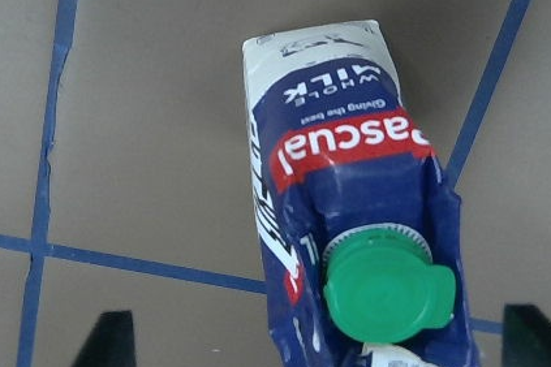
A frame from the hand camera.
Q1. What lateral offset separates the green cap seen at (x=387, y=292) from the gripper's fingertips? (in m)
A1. 0.020 m to the right

